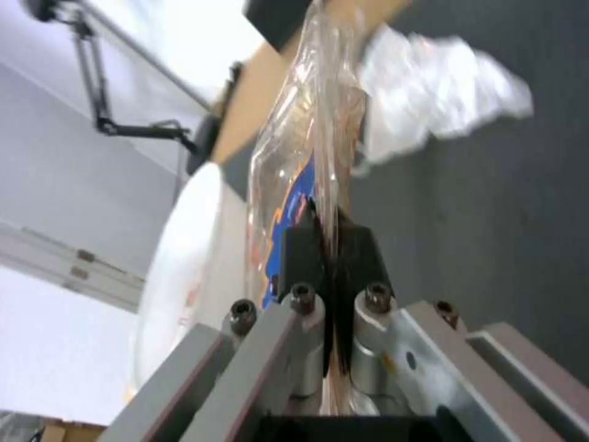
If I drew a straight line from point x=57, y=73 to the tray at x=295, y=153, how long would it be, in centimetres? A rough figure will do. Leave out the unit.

119

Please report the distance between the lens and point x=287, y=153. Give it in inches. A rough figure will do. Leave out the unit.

6

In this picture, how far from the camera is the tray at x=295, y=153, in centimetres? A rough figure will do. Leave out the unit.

15

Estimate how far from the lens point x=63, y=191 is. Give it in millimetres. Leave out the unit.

968

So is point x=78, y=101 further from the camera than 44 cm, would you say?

Yes.

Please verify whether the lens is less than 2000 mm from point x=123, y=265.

Yes.

